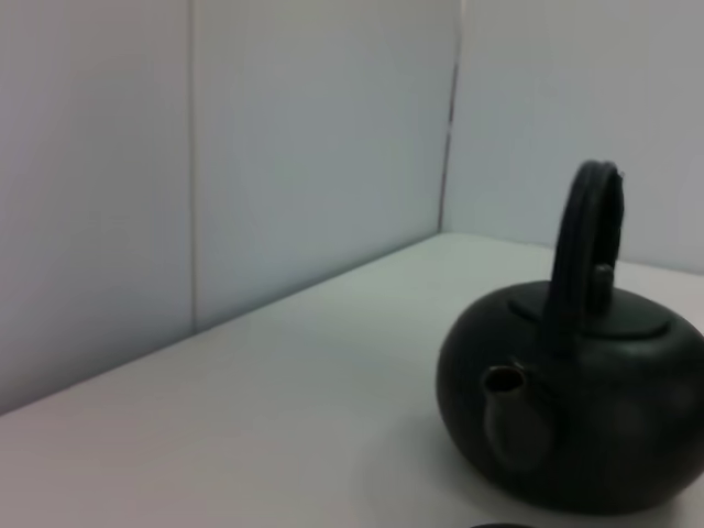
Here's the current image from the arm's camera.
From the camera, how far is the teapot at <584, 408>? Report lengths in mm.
281 mm
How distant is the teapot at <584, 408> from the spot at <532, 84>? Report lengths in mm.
544 mm
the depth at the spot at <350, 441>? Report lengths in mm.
368 mm
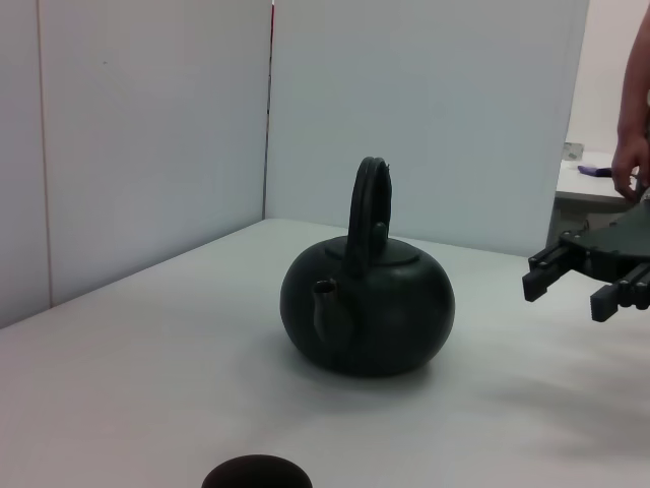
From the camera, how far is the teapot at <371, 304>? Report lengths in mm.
421 mm
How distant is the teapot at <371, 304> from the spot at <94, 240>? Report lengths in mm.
321 mm
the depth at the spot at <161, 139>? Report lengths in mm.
679 mm
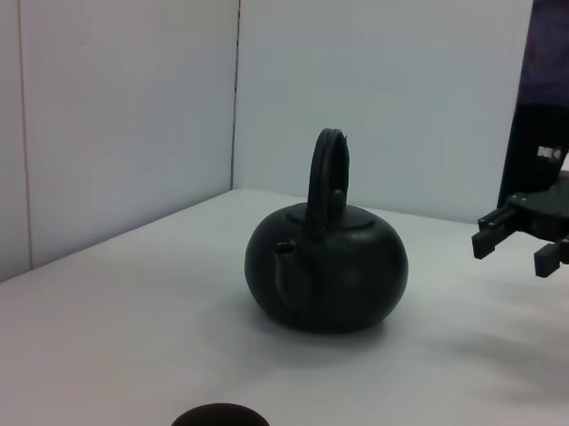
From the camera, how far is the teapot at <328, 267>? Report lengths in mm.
422 mm
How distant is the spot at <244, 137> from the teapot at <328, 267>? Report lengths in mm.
532 mm
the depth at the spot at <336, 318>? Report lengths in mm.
436 mm
